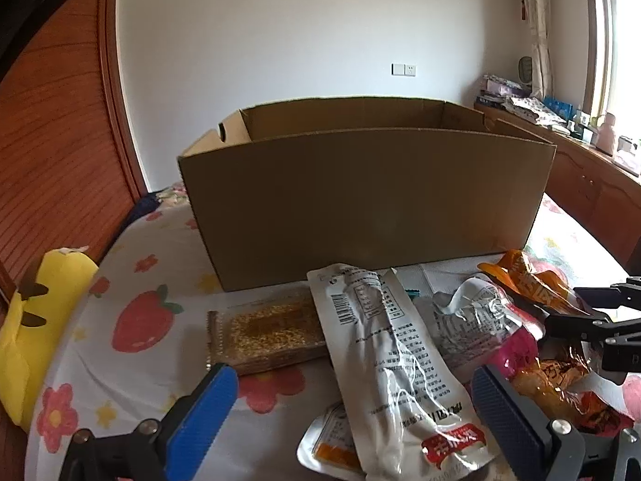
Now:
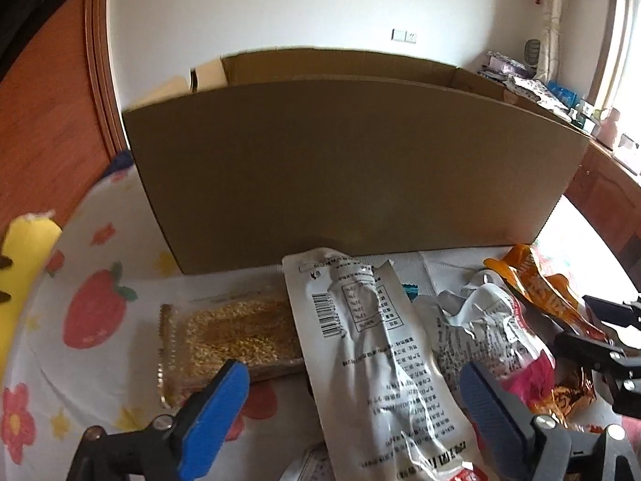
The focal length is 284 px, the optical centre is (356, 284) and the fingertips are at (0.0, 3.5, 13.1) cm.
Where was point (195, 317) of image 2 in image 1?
[238, 318]
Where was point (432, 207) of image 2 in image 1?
[426, 225]
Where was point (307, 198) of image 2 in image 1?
[325, 224]
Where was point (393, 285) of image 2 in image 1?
[396, 287]
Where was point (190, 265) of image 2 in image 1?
[230, 283]
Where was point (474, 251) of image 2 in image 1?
[469, 260]
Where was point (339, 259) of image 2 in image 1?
[351, 270]
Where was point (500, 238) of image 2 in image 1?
[492, 247]
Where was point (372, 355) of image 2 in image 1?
[378, 333]
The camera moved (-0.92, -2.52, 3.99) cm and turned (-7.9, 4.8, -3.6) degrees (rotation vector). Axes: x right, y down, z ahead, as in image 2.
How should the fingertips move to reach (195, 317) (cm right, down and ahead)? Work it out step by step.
In image 1: (238, 318)
Lens distortion: large, but it has little effect on this depth
With the camera's turn undone = (238, 318) rotated by (7.9, -4.8, 3.6) degrees = (209, 271)
Parallax in y = 271 - 317 = -46 px
Pixels from centre = 271 - 284 = -13 px
Depth = (focal length × move down - pixels from centre × move ahead) / parallax = (284 × (-2.52) - (-13) × 3.99) / (-46) = (-715.68 - (-51.87)) / (-46) = -663.81 / (-46) = 14.4 cm
Right of the camera ≈ -9.3 cm
Down from the camera ≈ 1.9 cm
From the fingertips = (right, down, depth) - fingertips = (-9.3, 1.9, 14.4) - (0.0, 3.5, 13.1) = (-9.3, -1.6, 1.3) cm
Between the fingers? no
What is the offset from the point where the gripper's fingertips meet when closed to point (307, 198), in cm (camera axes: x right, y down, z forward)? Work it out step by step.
In image 1: (325, 224)
Lens distortion: small
With the camera's turn undone = (325, 224) rotated by (7.9, -4.8, 3.6) degrees = (304, 178)
Parallax in y = 178 - 198 = -20 px
Pixels from centre = 178 - 284 = -106 px
Depth = (focal length × move down - pixels from centre × move ahead) / parallax = (284 × (-2.52) - (-106) × 3.99) / (-20) = (-715.68 - (-422.94)) / (-20) = -292.74 / (-20) = 14.6 cm
Right of the camera ≈ -2.7 cm
Down from the camera ≈ -4.6 cm
From the fingertips = (right, down, depth) - fingertips = (-2.7, -4.6, 14.6) - (0.0, 3.5, 13.1) = (-2.7, -8.1, 1.5) cm
Between the fingers? no
